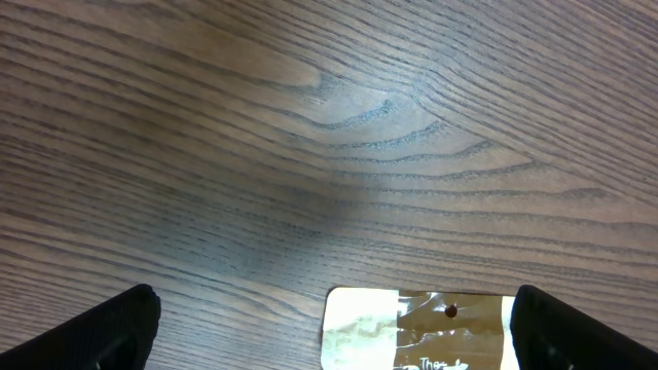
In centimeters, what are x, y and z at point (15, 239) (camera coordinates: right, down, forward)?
(-16.5, 2.8, 17.3)

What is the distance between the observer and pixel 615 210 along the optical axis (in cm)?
21.0

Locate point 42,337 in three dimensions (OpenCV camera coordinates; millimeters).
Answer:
(-55, 29, 63)

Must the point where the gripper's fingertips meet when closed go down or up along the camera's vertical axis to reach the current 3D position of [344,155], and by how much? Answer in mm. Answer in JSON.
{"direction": "up", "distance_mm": 50}

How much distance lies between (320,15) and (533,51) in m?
0.116

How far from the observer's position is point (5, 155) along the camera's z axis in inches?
6.38

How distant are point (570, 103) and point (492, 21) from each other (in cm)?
6.7

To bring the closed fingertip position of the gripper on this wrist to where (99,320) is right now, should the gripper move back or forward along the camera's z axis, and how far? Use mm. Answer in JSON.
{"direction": "back", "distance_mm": 25}

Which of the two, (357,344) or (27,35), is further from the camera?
(357,344)

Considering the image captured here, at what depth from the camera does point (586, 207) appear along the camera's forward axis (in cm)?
20.7

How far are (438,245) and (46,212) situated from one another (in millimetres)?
216

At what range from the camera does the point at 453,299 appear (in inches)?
8.36

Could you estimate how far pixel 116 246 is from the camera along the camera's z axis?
180mm

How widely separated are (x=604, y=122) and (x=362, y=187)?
0.147 metres

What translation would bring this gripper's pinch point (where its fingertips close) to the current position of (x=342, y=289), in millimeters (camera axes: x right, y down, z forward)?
(8, 29, 107)

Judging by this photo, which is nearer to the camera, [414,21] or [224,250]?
[414,21]

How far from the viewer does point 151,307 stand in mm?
92

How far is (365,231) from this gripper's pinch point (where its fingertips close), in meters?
0.101

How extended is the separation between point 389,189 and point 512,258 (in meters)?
0.096

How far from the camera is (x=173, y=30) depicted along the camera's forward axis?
0.514ft

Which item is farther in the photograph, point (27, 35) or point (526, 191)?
point (526, 191)

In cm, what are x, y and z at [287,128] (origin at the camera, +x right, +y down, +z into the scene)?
(-2.3, -3.0, 17.4)

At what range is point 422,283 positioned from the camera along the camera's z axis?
207 mm

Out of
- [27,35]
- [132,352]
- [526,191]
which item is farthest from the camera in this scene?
[526,191]

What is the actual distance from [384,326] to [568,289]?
129 mm

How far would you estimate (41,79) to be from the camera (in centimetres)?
15.5

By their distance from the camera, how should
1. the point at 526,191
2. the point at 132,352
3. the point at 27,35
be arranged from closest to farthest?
the point at 132,352 → the point at 27,35 → the point at 526,191
